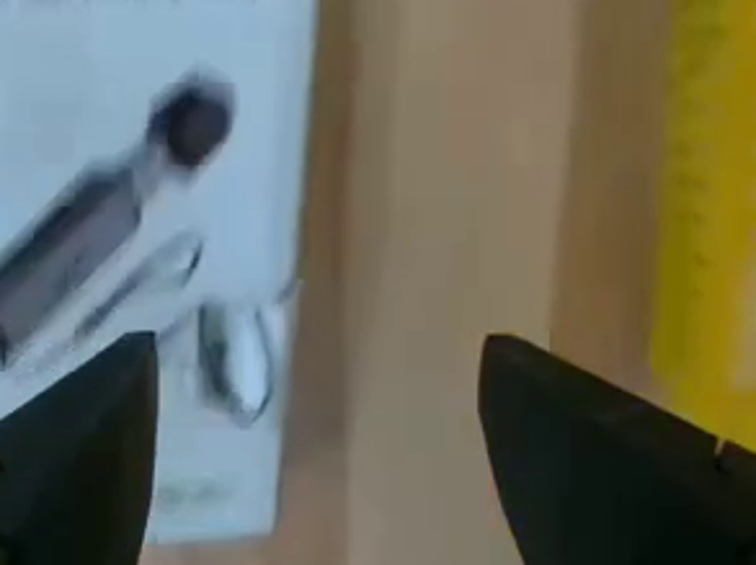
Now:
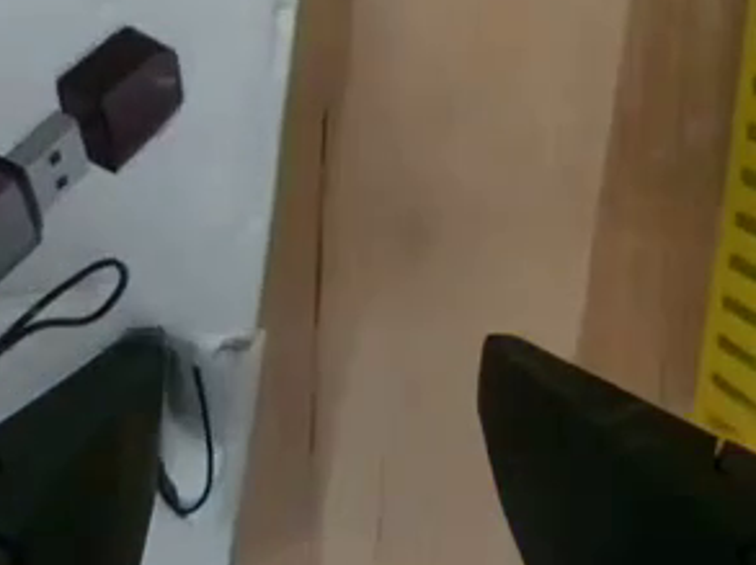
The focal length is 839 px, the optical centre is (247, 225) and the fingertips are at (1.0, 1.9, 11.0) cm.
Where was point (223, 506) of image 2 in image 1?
[274, 416]
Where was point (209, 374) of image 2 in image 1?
[267, 315]
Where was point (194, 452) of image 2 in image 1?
[257, 372]
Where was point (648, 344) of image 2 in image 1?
[615, 282]
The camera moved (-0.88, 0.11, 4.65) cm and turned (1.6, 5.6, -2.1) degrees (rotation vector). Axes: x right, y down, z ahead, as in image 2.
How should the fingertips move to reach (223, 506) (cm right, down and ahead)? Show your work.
Same point in image 1: (274, 416)
Lens distortion: small
With the camera's turn undone = (274, 416) rotated by (-1.6, -5.6, 2.1) degrees = (184, 441)
Parallax in y = 441 - 506 = -65 px
Pixels from centre = 441 - 225 = 216 px
Depth = (focal length * move down - pixels from centre * move ahead) / parallax = (839 * 0.11 - 216 * 4.65) / (-65) = (92.29 - 1004.4) / (-65) = -912.11 / (-65) = 14.0 cm
Right of the camera = (x - centre x) * depth / focal length = (223 - 247) * 14.0 / 839 = -0.4 cm
Down from the camera = (y - centre y) * depth / focal length = (506 - 225) * 14.0 / 839 = 4.7 cm
From the fingertips = (right, down, depth) - fingertips = (-0.4, 4.7, 14.0) - (1.0, 1.9, 11.0) = (-1.4, 2.8, 3.0) cm
Between the fingers? no
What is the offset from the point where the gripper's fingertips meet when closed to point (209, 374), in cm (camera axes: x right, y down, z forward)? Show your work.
Same point in image 1: (267, 315)
Lens distortion: small
With the camera's turn undone = (267, 315) rotated by (-1.6, -5.6, 2.1) degrees = (181, 338)
Parallax in y = 338 - 374 = -36 px
Pixels from centre = 338 - 225 = 113 px
Depth = (focal length * move down - pixels from centre * move ahead) / parallax = (839 * 0.11 - 113 * 4.65) / (-36) = (92.29 - 525.45) / (-36) = -433.16 / (-36) = 12.0 cm
Right of the camera = (x - centre x) * depth / focal length = (209 - 247) * 12.0 / 839 = -0.5 cm
Down from the camera = (y - centre y) * depth / focal length = (374 - 225) * 12.0 / 839 = 2.1 cm
From the fingertips = (right, down, depth) - fingertips = (-0.5, 2.1, 12.0) - (1.0, 1.9, 11.0) = (-1.5, 0.2, 1.0) cm
Between the fingers? maybe
